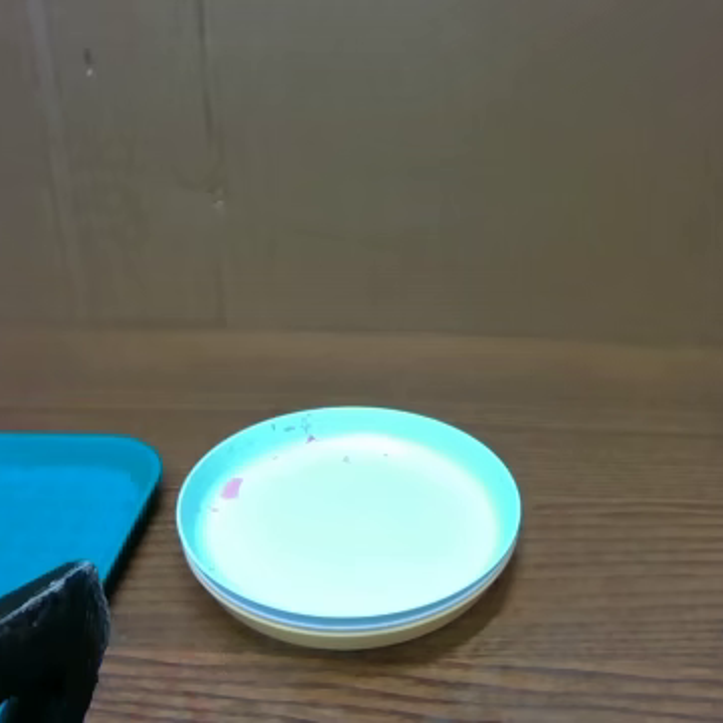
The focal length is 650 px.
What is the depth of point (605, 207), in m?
0.60
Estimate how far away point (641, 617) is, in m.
0.33
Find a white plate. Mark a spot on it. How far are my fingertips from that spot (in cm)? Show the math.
Where the fingertips would meet: at (412, 598), depth ≈ 9.5 cm
White plate: at (350, 509), depth ≈ 38.6 cm
Ahead = object depth − fingertip depth = 38.6 − 9.5 = 29.1 cm
Right of the fingertips ≈ -3.7 cm
Down from the fingertips ≈ 5.4 cm
Distance = √(ahead² + right² + down²) = √(29.1² + (-3.7)² + 5.4²) = 29.8 cm
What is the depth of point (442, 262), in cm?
61.8
